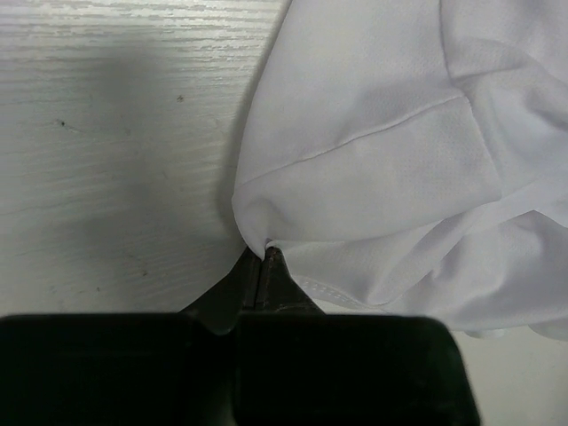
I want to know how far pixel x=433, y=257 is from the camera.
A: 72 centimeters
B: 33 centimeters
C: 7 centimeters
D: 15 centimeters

D

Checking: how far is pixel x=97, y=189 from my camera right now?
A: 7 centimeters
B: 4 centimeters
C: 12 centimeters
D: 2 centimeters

C

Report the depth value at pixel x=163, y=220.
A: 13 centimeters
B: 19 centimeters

A

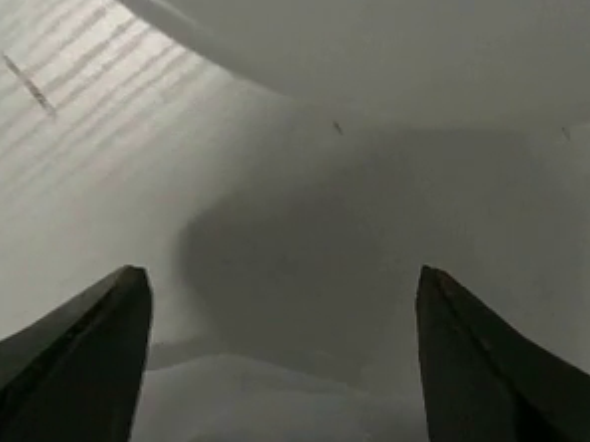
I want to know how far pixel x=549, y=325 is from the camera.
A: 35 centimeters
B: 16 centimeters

B

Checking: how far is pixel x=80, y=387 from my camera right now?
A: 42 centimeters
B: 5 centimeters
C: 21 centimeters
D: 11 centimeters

D

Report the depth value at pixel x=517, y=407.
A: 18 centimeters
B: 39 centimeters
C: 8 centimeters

C

